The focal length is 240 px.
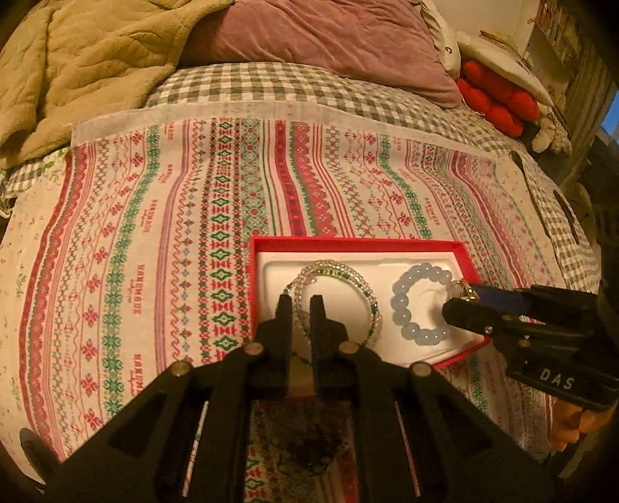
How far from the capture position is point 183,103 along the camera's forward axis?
236mm

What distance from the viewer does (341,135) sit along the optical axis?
0.938ft

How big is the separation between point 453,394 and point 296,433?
117mm

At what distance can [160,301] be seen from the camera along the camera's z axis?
0.491 ft

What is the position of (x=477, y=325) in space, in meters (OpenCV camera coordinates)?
(0.107, 0.049, 0.107)

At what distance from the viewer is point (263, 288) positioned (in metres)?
0.133

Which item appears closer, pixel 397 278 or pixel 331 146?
pixel 397 278

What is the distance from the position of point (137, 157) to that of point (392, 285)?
30.7 cm

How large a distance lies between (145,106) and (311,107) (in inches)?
9.27

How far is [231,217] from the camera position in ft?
0.667

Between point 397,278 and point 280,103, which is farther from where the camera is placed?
point 280,103

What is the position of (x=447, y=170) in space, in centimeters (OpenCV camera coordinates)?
(25.9, -12.9, 34.7)

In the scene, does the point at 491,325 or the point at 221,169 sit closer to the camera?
the point at 491,325

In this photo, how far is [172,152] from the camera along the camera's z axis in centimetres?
23.8

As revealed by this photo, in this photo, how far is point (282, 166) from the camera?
0.275 meters

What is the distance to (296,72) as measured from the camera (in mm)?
347

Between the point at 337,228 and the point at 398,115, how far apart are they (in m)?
0.280

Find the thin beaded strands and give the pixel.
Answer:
(341, 288)
